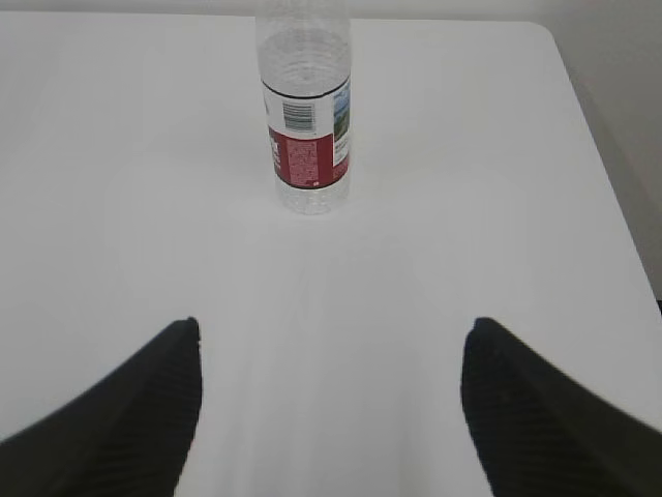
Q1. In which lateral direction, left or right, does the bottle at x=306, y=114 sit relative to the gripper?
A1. Left

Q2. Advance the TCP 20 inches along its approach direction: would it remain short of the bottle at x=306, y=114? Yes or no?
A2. No

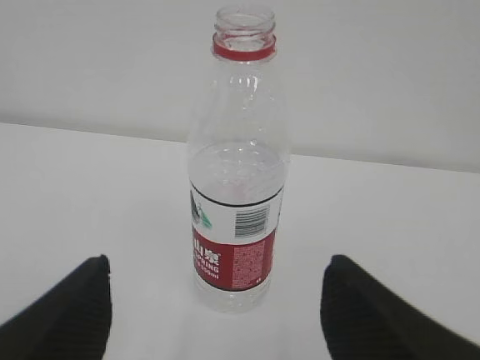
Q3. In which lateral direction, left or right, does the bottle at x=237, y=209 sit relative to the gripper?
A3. Right

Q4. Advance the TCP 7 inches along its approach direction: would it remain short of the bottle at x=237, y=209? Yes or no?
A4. No

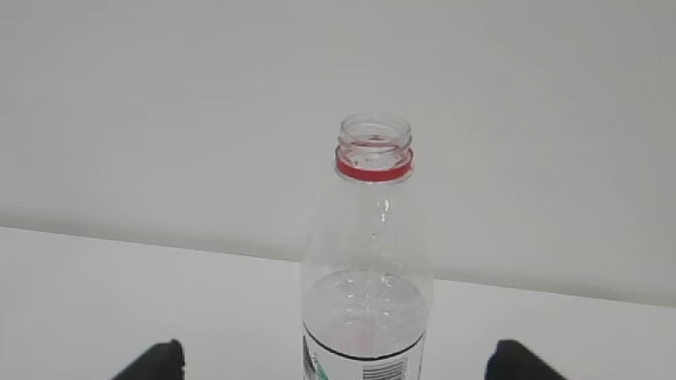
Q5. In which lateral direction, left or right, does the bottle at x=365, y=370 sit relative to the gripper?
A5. Right

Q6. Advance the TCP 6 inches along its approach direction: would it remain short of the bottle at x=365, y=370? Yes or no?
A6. No

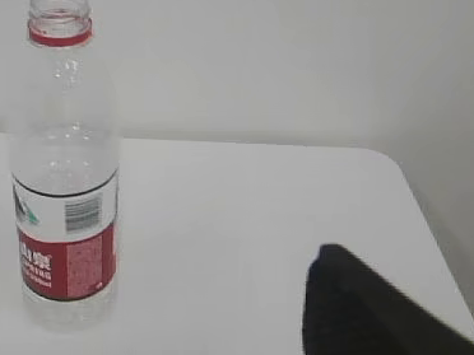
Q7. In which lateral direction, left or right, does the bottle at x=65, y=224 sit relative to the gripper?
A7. Left

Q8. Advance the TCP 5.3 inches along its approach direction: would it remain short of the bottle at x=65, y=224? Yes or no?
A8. Yes

